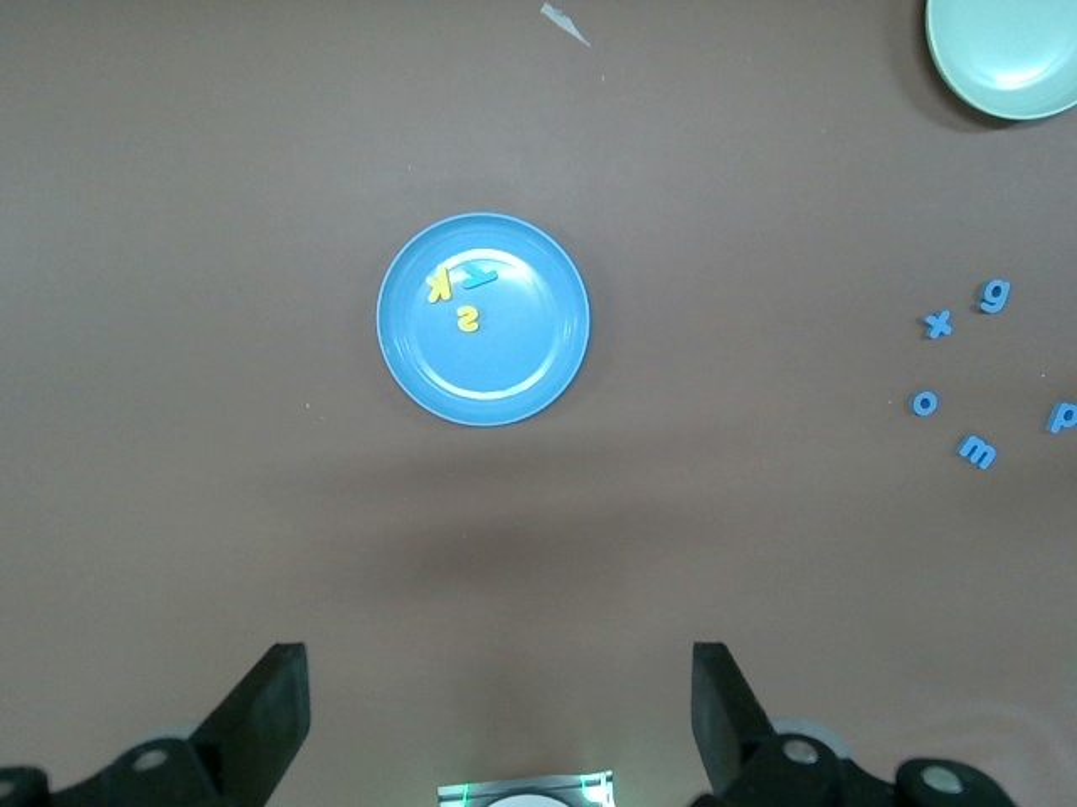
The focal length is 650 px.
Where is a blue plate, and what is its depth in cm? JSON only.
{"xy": [483, 311], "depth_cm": 62.4}
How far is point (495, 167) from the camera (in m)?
0.608
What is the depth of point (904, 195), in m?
0.631
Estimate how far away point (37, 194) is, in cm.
59.1
